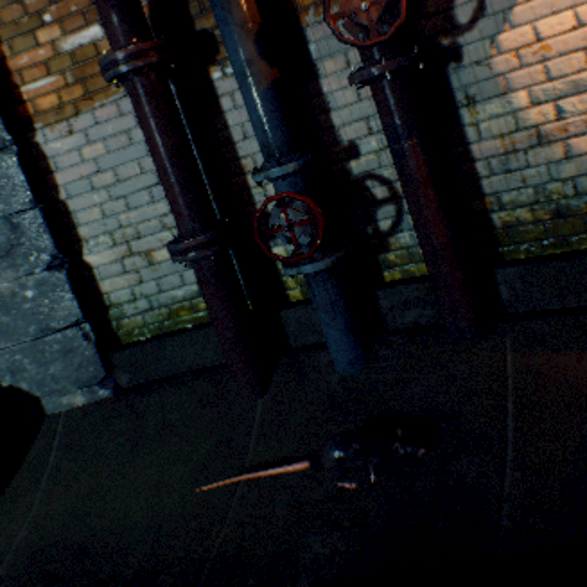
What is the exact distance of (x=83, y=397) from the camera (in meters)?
3.77

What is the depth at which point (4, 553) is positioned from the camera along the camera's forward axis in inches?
125

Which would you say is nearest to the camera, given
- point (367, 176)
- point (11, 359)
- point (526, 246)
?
point (526, 246)

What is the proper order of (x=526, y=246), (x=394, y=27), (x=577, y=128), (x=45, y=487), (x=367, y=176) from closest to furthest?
(x=394, y=27) < (x=577, y=128) < (x=526, y=246) < (x=367, y=176) < (x=45, y=487)

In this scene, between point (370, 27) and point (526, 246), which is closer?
point (370, 27)

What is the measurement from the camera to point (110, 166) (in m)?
3.44

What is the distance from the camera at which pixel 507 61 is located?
248cm

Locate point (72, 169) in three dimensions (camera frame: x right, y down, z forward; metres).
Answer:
(-1.36, -0.78, 3.49)

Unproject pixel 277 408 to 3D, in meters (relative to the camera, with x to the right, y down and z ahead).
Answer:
(-0.08, 0.57, 3.20)

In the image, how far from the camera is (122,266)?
366cm

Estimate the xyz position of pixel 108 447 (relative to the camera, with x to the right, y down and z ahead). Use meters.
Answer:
(-1.04, 0.83, 3.50)

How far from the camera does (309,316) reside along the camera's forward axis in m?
3.35

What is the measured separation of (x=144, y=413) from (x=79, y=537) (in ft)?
2.31

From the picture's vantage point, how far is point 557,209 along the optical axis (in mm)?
2666

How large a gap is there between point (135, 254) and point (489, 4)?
2469 mm

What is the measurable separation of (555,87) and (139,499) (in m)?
2.82

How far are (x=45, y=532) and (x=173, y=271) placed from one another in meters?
1.46

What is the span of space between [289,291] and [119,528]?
1.44 metres

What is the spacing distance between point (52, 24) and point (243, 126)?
51.5 inches

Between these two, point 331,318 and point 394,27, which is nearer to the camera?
point 394,27

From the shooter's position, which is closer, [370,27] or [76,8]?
[370,27]

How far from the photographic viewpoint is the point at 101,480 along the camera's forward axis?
3.35 meters

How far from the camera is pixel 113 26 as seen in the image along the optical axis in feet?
8.88
